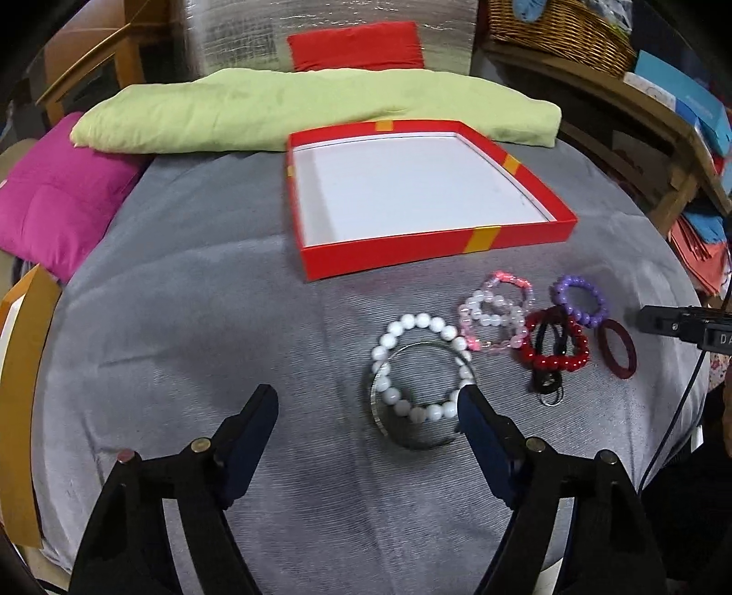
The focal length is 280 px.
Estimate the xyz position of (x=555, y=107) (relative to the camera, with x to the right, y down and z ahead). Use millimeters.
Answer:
(378, -411, 346)

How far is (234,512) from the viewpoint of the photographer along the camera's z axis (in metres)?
0.114

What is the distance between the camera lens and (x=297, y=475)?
12.8cm

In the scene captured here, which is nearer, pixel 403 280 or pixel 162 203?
pixel 403 280

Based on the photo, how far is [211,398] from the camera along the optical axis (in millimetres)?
148

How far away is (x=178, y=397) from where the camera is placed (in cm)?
14.7

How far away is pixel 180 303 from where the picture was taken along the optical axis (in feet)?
0.627

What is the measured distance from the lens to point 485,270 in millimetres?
205

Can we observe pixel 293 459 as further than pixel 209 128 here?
No

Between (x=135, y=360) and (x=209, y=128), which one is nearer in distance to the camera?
(x=135, y=360)

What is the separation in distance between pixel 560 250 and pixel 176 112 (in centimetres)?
50.9

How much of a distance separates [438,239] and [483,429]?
142 millimetres

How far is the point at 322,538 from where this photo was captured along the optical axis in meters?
0.110

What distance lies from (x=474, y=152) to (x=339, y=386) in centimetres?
36.7

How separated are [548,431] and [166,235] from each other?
38.1 centimetres

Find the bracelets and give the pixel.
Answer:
[499, 339]

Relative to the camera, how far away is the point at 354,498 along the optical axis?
0.124 meters

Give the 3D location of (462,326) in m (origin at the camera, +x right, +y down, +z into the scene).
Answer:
(0.063, 0.008, 0.174)
